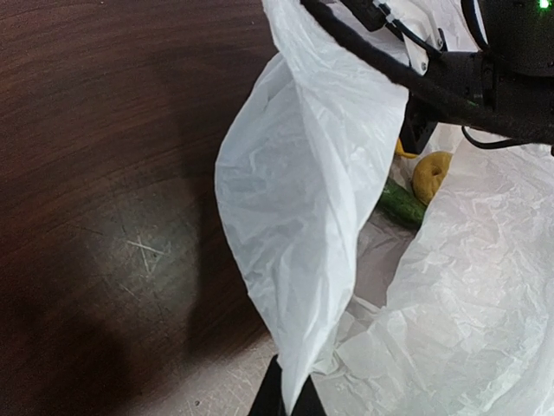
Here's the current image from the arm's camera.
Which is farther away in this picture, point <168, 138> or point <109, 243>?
Point <168, 138>.
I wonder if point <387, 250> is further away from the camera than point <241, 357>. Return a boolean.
True
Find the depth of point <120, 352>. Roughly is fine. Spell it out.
Five inches.
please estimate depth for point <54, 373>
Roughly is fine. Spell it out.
Four inches.
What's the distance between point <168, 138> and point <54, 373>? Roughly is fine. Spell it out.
Six inches.
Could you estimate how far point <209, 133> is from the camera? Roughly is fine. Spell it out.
Seven inches.
